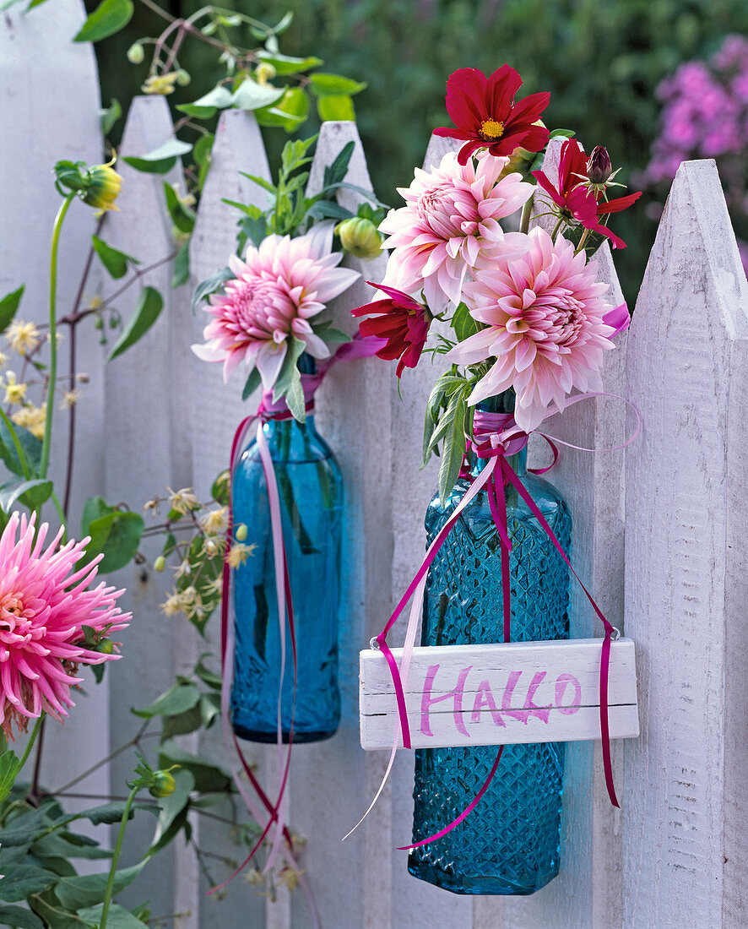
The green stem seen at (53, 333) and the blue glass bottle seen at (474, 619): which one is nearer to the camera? blue glass bottle
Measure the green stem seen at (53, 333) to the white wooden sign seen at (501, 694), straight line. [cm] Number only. 37.3
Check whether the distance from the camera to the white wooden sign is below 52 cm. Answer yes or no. no
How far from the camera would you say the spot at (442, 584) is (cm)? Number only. 76.5
